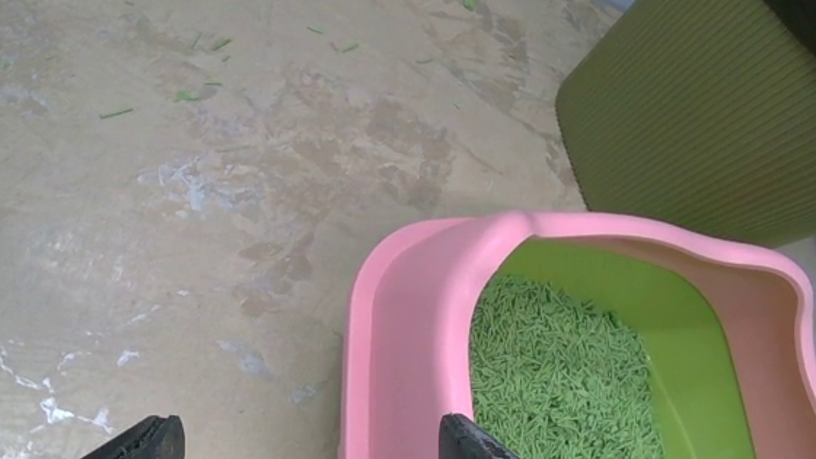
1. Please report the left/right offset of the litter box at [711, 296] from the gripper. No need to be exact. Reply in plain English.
Estimate: 244 mm right.
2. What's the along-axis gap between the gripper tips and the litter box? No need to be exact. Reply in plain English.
Roughly 198 mm.
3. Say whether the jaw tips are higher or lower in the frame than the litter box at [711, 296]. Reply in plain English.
The jaw tips are lower in the frame.
